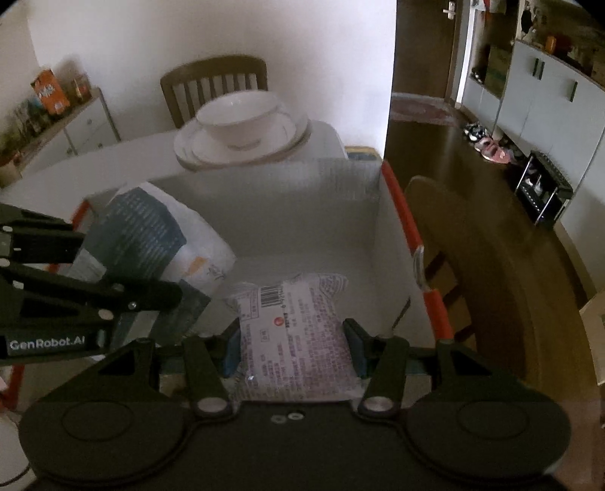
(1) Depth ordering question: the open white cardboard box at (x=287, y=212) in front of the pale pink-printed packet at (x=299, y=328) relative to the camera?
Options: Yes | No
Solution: No
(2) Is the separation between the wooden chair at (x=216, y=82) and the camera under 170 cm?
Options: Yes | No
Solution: Yes
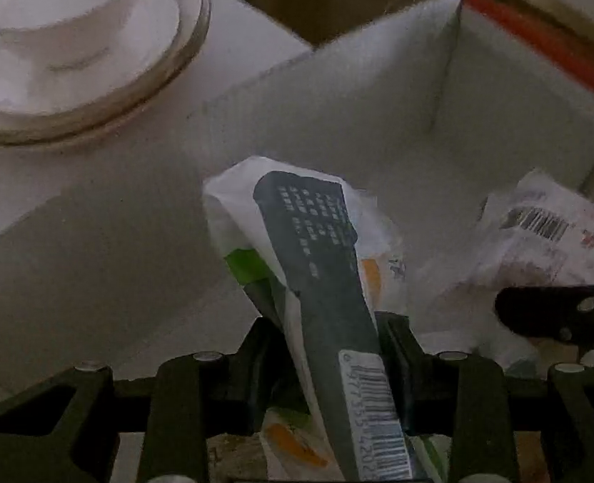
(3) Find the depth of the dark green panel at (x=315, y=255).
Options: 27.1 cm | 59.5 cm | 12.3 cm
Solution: 12.3 cm
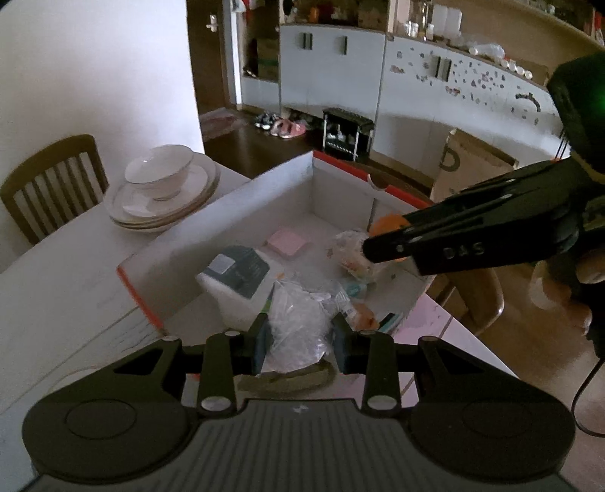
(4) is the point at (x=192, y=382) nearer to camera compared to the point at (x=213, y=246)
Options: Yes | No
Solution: Yes
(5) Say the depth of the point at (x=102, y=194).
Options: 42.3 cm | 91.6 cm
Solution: 91.6 cm
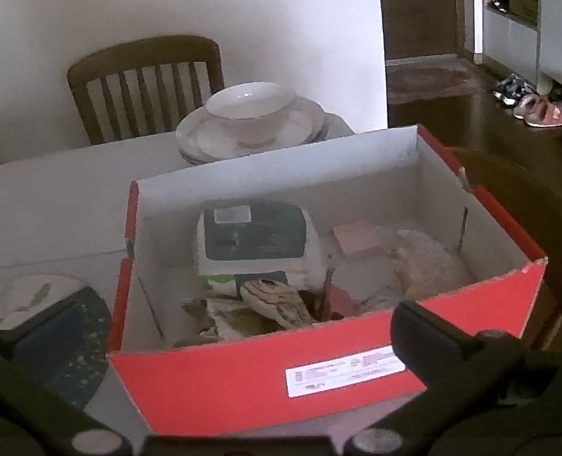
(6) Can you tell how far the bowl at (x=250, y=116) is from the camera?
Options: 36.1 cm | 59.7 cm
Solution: 59.7 cm
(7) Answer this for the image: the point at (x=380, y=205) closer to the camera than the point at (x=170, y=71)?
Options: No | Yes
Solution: Yes
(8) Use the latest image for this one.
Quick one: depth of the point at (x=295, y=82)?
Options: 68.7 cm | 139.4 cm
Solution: 139.4 cm
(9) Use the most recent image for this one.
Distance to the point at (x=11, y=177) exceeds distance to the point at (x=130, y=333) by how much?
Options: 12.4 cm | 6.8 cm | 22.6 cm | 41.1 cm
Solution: 41.1 cm
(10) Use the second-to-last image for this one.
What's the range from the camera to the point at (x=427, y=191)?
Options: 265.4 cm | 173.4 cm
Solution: 173.4 cm
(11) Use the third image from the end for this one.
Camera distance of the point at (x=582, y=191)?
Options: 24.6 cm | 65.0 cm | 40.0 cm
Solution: 24.6 cm
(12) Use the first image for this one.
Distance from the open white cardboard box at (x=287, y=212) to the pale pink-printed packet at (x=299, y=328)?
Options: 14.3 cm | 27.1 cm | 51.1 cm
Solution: 14.3 cm
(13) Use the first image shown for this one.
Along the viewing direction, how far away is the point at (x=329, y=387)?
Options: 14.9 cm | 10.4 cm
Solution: 10.4 cm
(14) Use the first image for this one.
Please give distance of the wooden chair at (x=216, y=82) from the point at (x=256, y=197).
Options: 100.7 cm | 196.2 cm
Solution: 100.7 cm
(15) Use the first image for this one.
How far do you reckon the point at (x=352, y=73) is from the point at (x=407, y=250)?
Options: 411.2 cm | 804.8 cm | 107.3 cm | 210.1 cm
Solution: 107.3 cm
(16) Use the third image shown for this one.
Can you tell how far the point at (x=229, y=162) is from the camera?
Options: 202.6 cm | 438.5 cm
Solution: 202.6 cm
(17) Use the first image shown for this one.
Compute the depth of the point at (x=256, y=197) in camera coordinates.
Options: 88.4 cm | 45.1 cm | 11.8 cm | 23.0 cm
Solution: 23.0 cm
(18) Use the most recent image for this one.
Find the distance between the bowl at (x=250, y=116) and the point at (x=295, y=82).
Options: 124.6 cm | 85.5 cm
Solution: 85.5 cm
